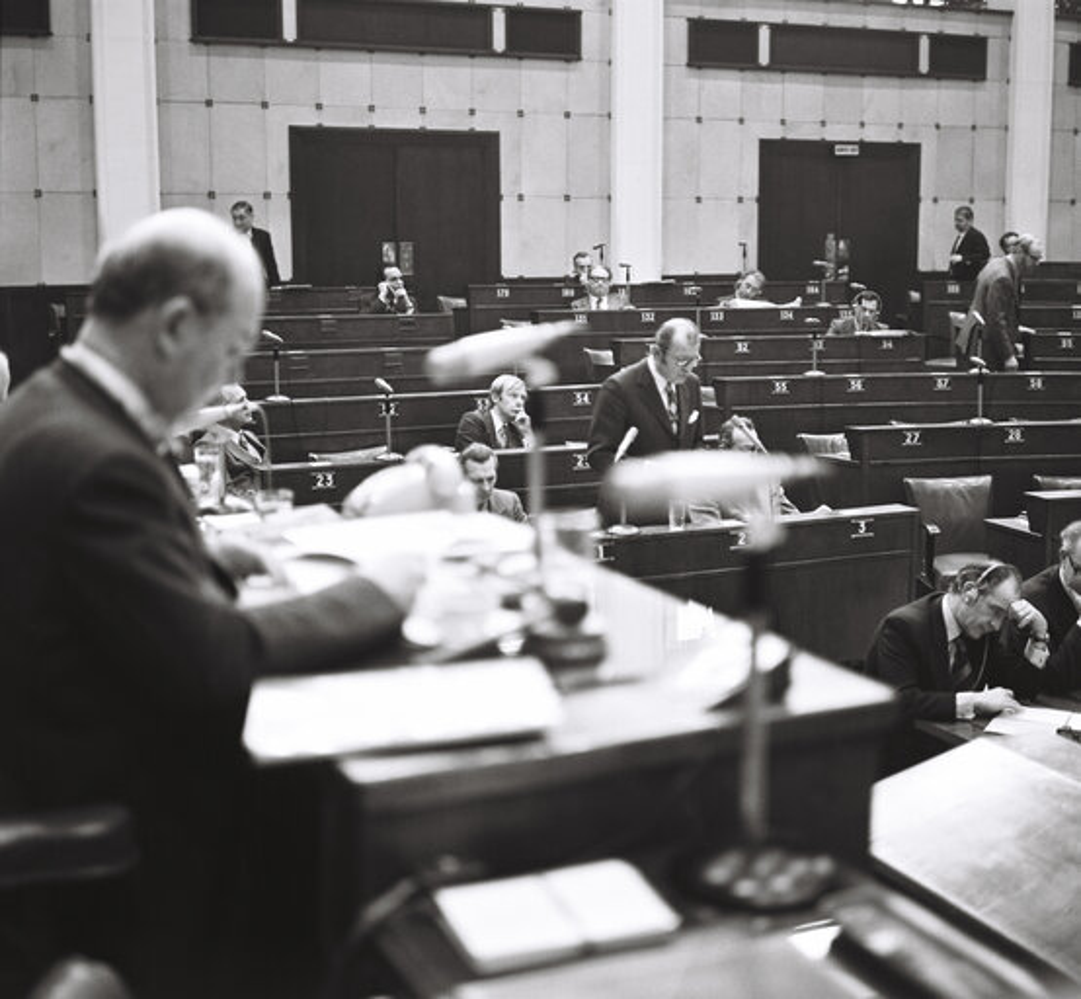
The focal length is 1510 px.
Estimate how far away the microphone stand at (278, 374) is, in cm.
857.0
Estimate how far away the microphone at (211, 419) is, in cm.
297.9
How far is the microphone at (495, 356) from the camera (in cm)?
167.5
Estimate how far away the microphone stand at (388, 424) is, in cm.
770.9
